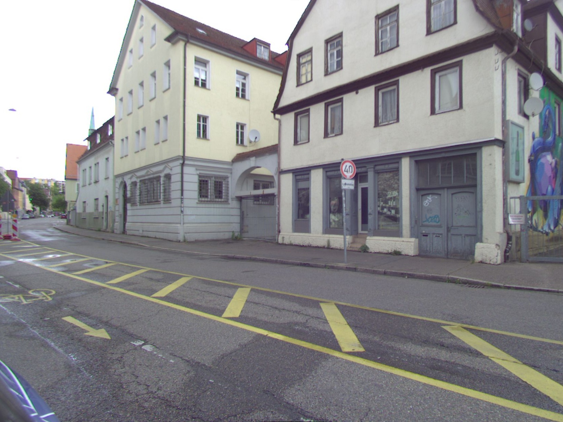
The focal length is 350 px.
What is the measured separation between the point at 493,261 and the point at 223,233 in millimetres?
14445

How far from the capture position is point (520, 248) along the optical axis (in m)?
11.0

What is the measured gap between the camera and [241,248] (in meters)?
16.5

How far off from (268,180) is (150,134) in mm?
7792

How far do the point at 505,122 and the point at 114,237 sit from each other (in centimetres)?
2287

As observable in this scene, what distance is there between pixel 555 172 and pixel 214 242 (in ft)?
52.9

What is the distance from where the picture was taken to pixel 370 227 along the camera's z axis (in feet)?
44.3

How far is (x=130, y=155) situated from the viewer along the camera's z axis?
2505 cm

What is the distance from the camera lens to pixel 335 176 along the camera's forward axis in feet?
49.7

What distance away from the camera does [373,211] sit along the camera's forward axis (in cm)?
1349

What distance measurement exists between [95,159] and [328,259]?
29250 mm

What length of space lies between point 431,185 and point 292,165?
23.2ft

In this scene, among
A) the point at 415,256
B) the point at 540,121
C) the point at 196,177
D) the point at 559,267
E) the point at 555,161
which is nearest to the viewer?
the point at 559,267

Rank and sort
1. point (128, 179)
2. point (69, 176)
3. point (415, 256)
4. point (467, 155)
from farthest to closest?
point (69, 176) → point (128, 179) → point (415, 256) → point (467, 155)

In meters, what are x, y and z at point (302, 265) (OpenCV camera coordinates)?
(0.67, 1.70, 11.24)

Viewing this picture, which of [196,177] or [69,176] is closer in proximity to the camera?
[196,177]

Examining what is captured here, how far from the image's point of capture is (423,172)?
1293 centimetres

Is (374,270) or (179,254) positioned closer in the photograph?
(374,270)

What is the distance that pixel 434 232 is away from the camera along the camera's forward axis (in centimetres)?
1186

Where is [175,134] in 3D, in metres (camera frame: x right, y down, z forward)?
(-5.78, -4.07, 19.44)

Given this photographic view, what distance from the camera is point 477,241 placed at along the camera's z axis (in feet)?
35.4

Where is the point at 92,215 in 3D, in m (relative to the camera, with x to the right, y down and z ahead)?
(-17.79, 0.37, 33.98)

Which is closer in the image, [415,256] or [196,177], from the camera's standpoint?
[415,256]
